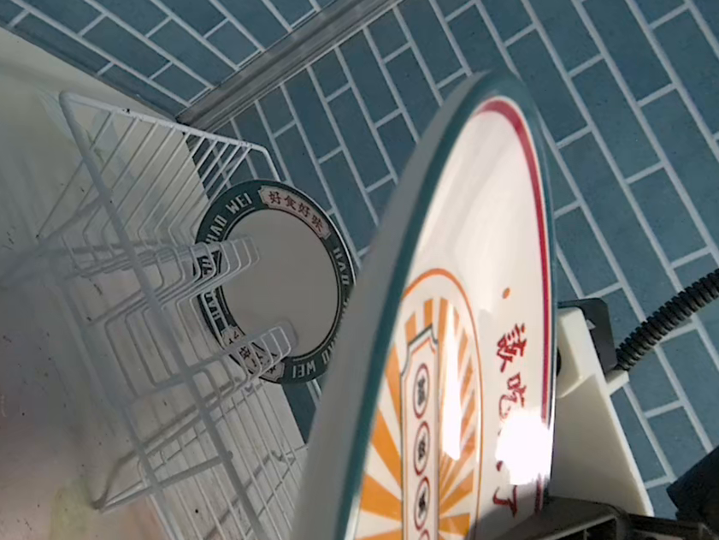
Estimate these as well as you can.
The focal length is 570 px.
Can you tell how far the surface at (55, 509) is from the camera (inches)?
11.9 inches
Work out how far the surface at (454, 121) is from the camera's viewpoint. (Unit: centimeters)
11.8 centimeters
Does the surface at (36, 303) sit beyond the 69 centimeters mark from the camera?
no
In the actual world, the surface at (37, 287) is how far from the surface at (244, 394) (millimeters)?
241 millimeters
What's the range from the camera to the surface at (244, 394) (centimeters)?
55.1 centimeters
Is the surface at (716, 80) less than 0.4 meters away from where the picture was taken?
no
